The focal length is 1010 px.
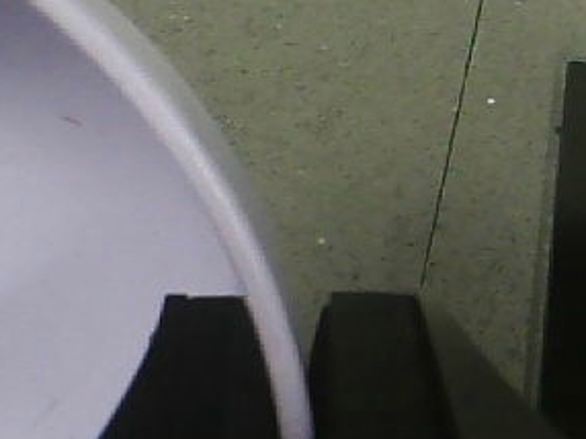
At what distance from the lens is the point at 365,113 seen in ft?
1.97

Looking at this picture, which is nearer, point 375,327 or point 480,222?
point 375,327

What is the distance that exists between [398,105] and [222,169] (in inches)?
20.29

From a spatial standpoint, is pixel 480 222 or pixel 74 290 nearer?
pixel 74 290

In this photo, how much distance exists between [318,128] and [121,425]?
1.642ft

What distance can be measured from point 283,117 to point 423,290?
5.60 inches

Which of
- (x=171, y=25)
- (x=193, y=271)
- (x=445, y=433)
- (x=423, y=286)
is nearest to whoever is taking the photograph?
(x=445, y=433)

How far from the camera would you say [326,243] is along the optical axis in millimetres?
527

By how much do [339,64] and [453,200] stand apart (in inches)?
5.01

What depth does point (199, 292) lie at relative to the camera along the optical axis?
148 millimetres

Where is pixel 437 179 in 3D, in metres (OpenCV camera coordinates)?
(0.081, -0.022, 0.567)

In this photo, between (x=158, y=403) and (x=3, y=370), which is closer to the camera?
(x=158, y=403)

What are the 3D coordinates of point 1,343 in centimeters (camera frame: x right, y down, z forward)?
(-4.7, 2.0, 16.9)

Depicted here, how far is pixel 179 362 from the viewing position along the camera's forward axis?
10.3cm

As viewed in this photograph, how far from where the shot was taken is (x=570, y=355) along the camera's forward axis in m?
0.49

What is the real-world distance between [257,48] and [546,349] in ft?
0.86

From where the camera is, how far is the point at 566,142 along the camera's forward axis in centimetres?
58.8

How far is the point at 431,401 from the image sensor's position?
0.321 feet

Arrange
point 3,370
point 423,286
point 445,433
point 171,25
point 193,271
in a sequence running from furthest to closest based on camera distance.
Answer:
point 171,25
point 423,286
point 3,370
point 193,271
point 445,433

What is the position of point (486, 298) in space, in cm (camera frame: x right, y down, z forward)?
(9.6, 3.9, 51.1)

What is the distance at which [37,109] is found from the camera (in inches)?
5.87

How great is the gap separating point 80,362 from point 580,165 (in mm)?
459

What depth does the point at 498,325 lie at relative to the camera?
0.50 meters
